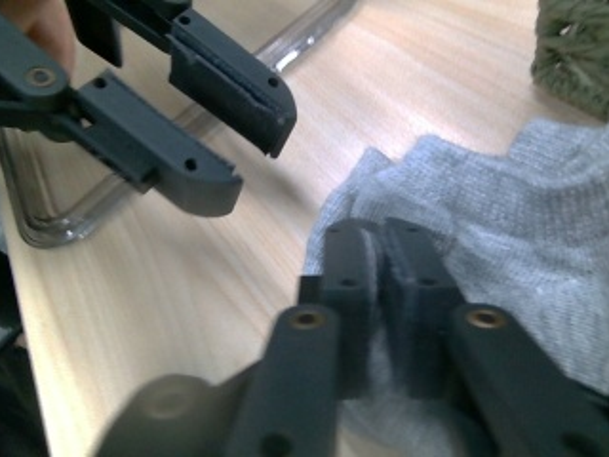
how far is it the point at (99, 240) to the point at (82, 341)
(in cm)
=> 4.3 centimetres
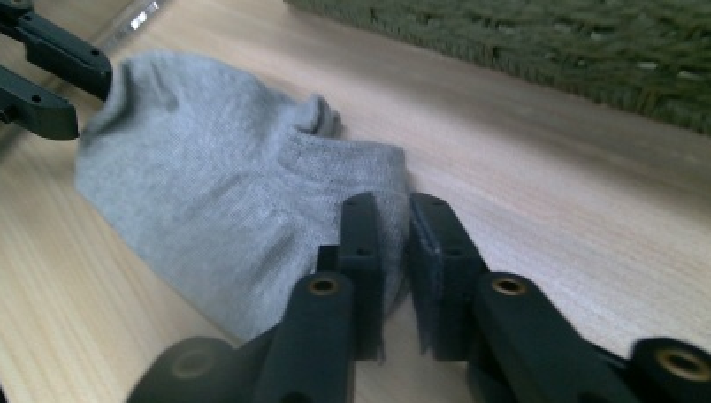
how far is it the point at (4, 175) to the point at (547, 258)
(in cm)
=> 26.1 centimetres
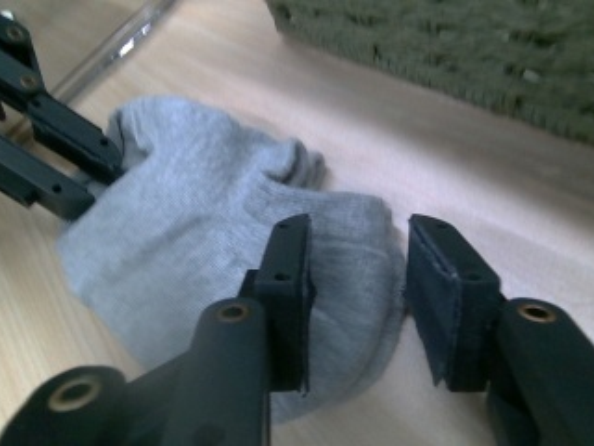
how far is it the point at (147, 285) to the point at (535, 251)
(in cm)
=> 11.2 centimetres
